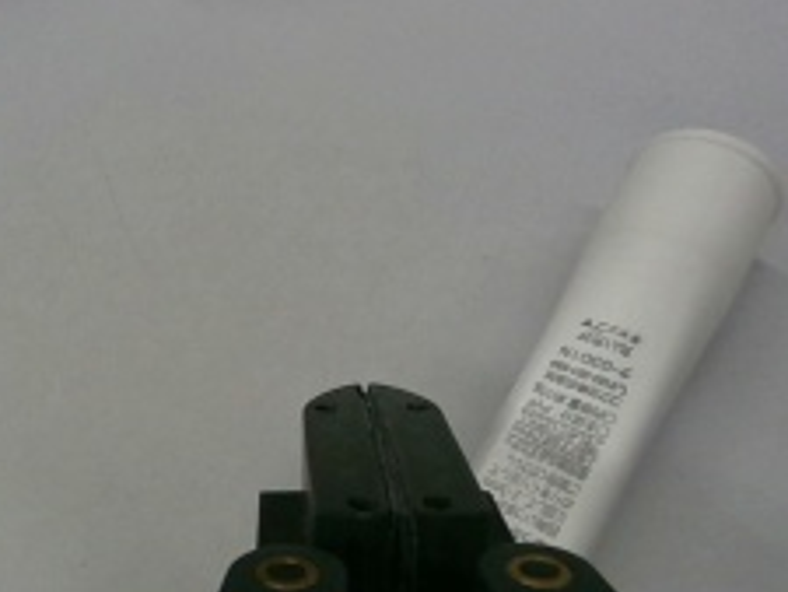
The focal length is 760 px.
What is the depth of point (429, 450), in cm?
9.3
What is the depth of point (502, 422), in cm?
11.0
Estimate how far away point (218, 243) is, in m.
0.17
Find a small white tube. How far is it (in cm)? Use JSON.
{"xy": [691, 215], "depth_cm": 11.3}
